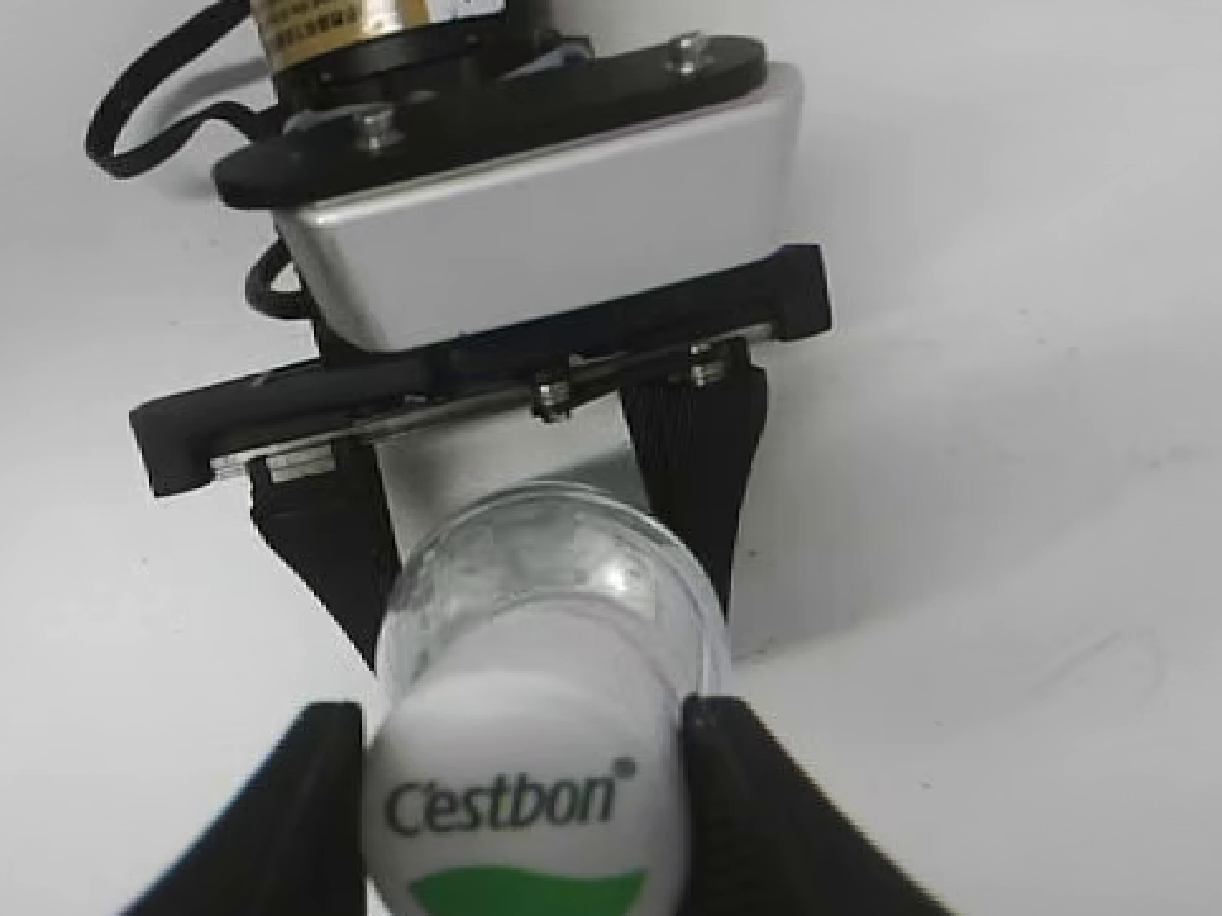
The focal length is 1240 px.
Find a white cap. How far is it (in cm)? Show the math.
Pixel: (527, 846)
Opposite edges: (366, 810), (684, 790)
Span in the image = sqrt((684 - 366)**2 + (810 - 790)**2) = 319 px
Actual span ~ 2.8 cm
Distance = focal length * actual span / span in the image = 1240 * 2.8 / 319 = 10.9 cm
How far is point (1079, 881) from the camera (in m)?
0.304
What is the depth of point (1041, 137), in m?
0.291
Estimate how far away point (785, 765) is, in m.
0.102
